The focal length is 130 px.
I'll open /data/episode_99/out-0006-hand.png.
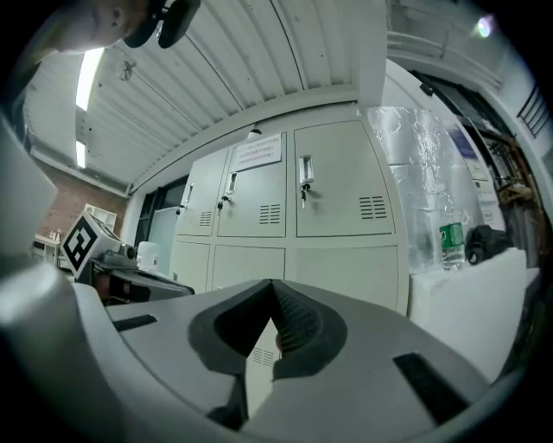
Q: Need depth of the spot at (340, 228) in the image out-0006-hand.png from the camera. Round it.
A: Measured from the camera, the spot at (340, 228) in the image out-0006-hand.png is 32 cm away.
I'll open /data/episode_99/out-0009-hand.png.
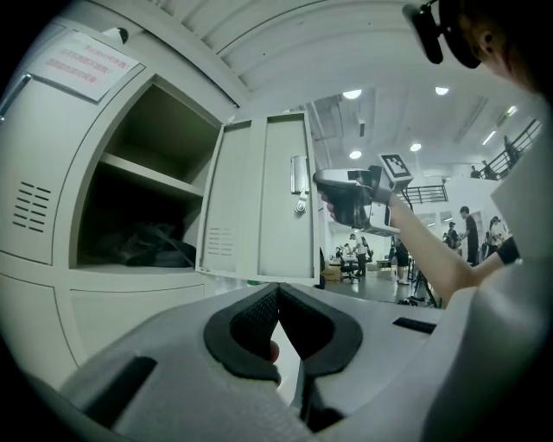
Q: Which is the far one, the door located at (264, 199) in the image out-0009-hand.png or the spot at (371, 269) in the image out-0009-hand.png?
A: From the camera's viewpoint, the farther of the door located at (264, 199) in the image out-0009-hand.png and the spot at (371, 269) in the image out-0009-hand.png is the spot at (371, 269) in the image out-0009-hand.png.
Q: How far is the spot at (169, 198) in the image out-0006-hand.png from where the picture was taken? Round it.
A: From the look of it, the spot at (169, 198) in the image out-0006-hand.png is 222 cm from the camera.
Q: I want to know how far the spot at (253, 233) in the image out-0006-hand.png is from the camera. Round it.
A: The range from the camera to the spot at (253, 233) in the image out-0006-hand.png is 41 cm.
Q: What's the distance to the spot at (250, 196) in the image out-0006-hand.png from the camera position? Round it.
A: In camera coordinates, the spot at (250, 196) in the image out-0006-hand.png has a depth of 45 cm.
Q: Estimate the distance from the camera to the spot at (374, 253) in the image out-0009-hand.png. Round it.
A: The camera sees the spot at (374, 253) in the image out-0009-hand.png at a depth of 456 cm.
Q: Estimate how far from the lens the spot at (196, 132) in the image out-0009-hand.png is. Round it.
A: In camera coordinates, the spot at (196, 132) in the image out-0009-hand.png has a depth of 35 cm.
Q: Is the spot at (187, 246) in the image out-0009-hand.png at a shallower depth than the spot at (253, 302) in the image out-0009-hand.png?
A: no
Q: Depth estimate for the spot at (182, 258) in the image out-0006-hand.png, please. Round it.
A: The distance from the camera to the spot at (182, 258) in the image out-0006-hand.png is 50 cm.
